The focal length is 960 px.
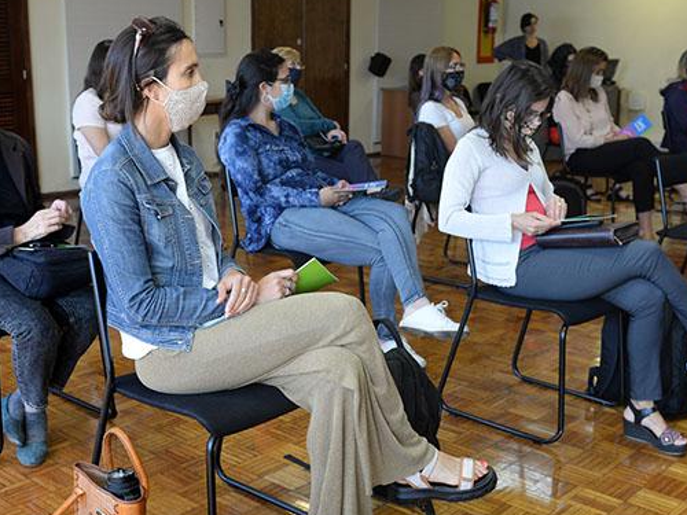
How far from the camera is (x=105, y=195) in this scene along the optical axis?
2.24 meters

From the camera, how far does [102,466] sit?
235 centimetres

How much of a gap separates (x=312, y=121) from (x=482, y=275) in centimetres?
184

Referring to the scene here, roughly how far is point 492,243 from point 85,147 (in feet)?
7.65

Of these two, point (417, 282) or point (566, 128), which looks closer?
point (417, 282)

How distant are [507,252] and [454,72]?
183 centimetres

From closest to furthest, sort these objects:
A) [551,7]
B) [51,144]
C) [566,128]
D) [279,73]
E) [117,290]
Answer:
1. [117,290]
2. [279,73]
3. [566,128]
4. [51,144]
5. [551,7]

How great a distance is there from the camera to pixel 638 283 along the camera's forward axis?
3.22 metres

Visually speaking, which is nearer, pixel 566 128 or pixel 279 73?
pixel 279 73

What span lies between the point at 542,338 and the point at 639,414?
1130mm

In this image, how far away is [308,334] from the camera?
2.27m

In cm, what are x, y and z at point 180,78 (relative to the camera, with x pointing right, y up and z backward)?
(-40, 43, -233)

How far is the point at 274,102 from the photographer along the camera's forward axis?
397 cm

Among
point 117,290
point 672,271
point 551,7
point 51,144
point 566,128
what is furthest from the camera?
point 551,7

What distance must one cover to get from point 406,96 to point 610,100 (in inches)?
103

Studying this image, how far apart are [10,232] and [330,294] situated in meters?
1.16

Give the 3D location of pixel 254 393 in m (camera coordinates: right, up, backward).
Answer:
(-0.21, -0.33, -2.30)

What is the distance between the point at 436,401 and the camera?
8.79ft

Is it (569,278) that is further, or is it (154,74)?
(569,278)

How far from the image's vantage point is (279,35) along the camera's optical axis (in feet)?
31.8

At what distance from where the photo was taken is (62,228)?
122 inches

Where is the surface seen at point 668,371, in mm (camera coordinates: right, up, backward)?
(1119, -394, -3364)

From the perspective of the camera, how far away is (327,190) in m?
3.84
